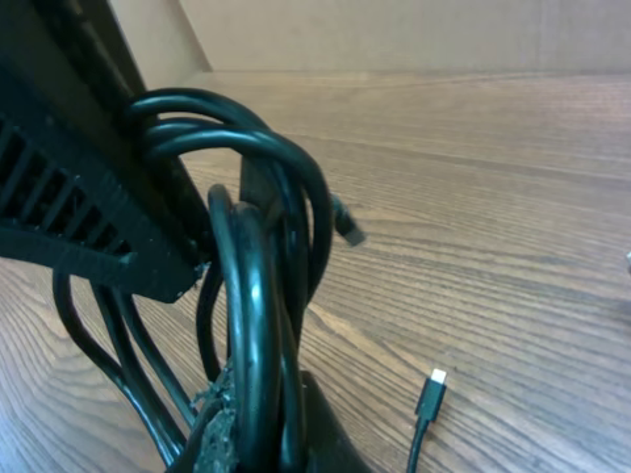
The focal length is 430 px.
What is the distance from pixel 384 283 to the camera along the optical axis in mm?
357

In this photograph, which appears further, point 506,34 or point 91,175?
point 506,34

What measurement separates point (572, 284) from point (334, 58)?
1.662ft

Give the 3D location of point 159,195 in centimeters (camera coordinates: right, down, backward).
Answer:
(-3.5, -0.9, -9.2)

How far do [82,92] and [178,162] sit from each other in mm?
24

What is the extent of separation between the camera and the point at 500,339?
0.960 feet

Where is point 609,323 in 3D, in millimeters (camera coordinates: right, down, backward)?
(182, 54, -278)

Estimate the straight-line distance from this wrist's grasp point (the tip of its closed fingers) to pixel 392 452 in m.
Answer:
0.203

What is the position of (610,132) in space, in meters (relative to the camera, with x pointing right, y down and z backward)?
(0.259, -0.092, -0.393)

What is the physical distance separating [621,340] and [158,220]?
0.951 ft

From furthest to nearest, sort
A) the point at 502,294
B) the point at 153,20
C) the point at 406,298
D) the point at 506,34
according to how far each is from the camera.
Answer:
the point at 153,20, the point at 506,34, the point at 406,298, the point at 502,294

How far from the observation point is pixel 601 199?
0.346 metres

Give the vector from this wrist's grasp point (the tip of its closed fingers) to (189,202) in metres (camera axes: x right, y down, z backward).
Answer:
(-0.022, -0.042, -0.002)

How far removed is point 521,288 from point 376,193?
17.1 centimetres

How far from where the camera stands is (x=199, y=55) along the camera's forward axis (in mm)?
929

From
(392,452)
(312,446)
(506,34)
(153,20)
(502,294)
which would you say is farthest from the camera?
(153,20)

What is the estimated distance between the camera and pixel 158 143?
8.9cm

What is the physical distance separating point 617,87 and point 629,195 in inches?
6.08

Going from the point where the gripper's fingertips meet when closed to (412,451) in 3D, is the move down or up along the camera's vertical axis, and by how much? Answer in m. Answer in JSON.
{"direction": "down", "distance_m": 0.095}

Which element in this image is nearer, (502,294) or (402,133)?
(502,294)

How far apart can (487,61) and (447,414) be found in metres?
0.431

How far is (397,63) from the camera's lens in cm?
61.0

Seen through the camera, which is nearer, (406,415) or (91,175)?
(91,175)

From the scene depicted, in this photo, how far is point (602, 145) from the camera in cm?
38.6

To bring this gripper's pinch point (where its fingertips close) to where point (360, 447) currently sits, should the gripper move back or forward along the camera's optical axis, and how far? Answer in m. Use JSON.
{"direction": "forward", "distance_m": 0.177}

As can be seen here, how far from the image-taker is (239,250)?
75 mm

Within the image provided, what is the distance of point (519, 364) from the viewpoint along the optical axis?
0.278m
